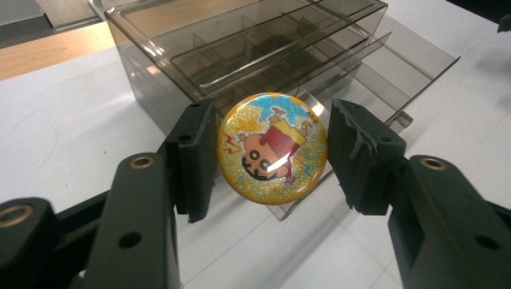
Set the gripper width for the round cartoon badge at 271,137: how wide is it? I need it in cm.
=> My estimate is 4.0cm.
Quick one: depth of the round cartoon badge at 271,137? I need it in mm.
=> 93mm or so.
